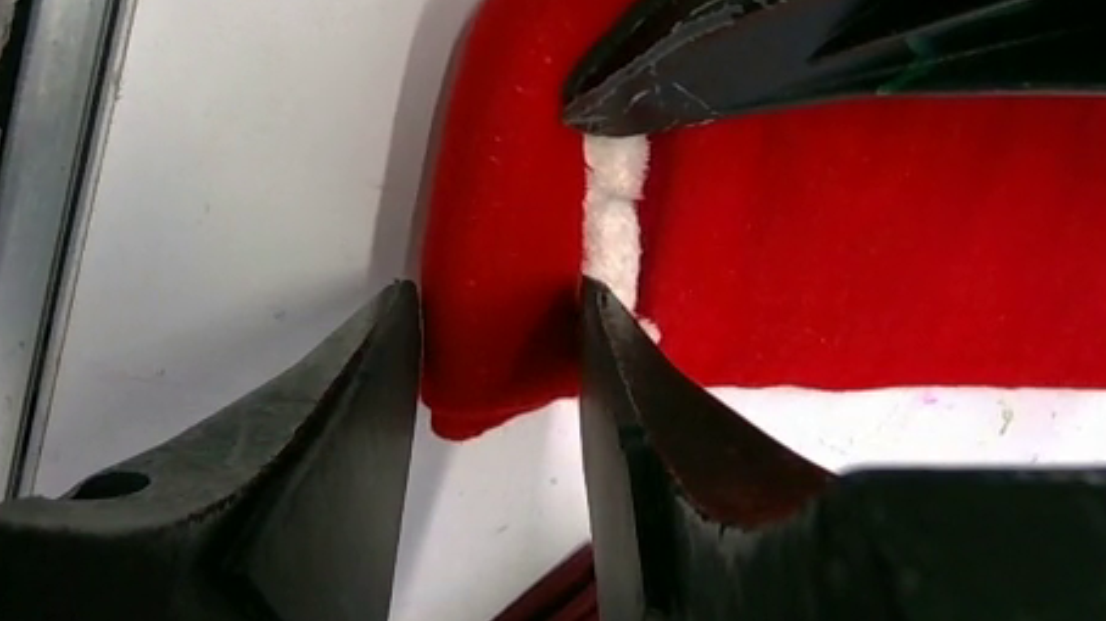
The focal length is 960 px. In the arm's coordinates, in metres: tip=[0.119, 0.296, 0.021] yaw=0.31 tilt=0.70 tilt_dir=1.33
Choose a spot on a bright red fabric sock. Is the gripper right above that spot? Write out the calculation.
Bright red fabric sock: pixel (868, 242)
Where the gripper would land: (493, 304)
Offset right in the image ≈ 0.085 m
Offset up in the image ≈ -0.005 m (measured in the arm's xy plane; from this camera angle, the point appears above the landing spot)
Image right, in the arm's axes = (cos(yaw), sin(yaw)) = (cos(0.31), sin(0.31)) = (0.952, 0.305)
Image up, in the arm's axes = (-sin(yaw), cos(yaw)) = (-0.305, 0.952)
Move = offset right * image right + offset up * image up = 0.085 * (0.952, 0.305) + (-0.005) * (-0.305, 0.952) = (0.082, 0.021) m
Target = tip + move = (0.119, 0.296) + (0.082, 0.021) = (0.201, 0.317) m
Distance to move = sqrt(0.082^2 + 0.021^2) = 0.085 m
Lined up (within 0.02 m)? 0.085 >= 0.02, so no
